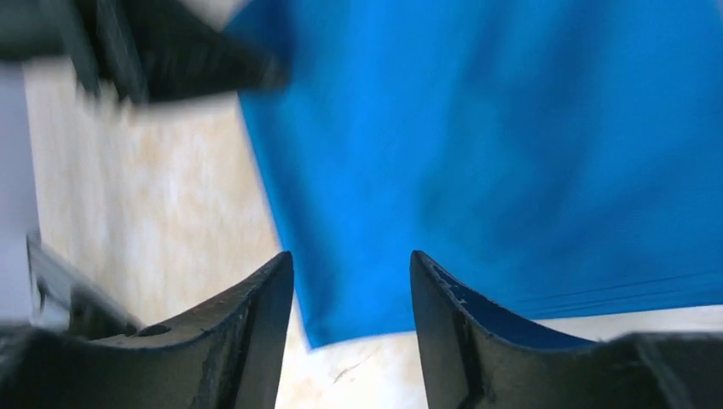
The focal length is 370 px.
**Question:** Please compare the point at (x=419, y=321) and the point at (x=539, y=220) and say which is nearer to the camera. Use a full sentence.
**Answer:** Looking at the point at (x=419, y=321) and the point at (x=539, y=220), the camera sits closer to the point at (x=419, y=321).

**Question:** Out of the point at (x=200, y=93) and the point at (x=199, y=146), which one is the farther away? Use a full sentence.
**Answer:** Given the point at (x=200, y=93) and the point at (x=199, y=146), the farther one from the lens is the point at (x=199, y=146).

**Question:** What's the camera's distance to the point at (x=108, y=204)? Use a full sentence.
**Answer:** The z-distance from the camera to the point at (x=108, y=204) is 17.2 inches.

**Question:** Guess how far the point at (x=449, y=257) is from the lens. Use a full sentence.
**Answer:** The scene depth at the point at (x=449, y=257) is 7.9 inches.

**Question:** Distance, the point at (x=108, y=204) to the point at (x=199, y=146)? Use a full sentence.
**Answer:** The 3D distance between the point at (x=108, y=204) and the point at (x=199, y=146) comes to 8.1 inches.

